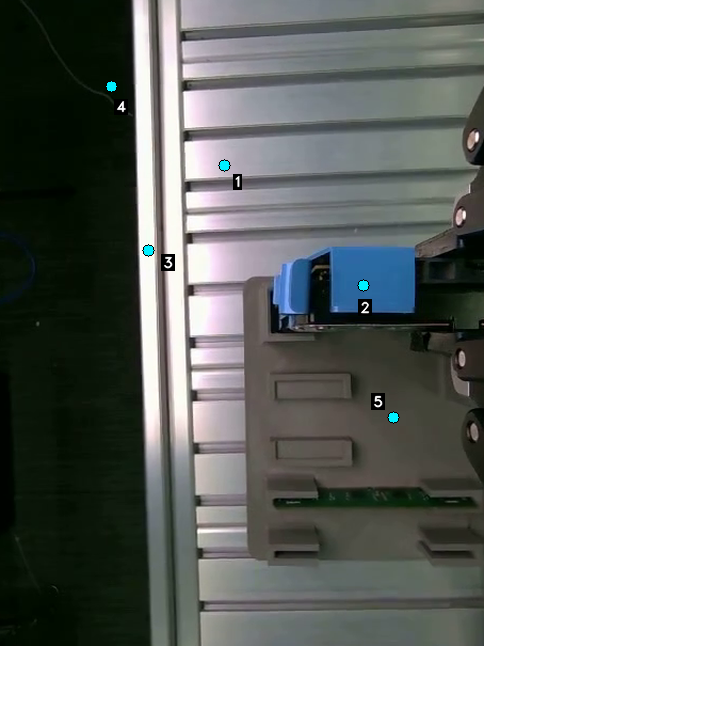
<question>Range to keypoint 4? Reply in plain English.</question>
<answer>The camera is 116.9 cm from keypoint 4.</answer>
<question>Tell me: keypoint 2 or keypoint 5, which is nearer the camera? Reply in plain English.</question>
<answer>Looks like keypoint 2.</answer>
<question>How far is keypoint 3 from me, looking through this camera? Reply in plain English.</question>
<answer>32.1 cm from the camera.</answer>
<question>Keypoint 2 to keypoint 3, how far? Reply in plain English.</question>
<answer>About 23.2 cm.</answer>
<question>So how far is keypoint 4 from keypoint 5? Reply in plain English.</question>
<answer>Roughly 122.6 cm in a straight line.</answer>
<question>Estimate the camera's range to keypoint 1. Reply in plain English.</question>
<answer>Roughly 32.3 cm from the viewpoint.</answer>
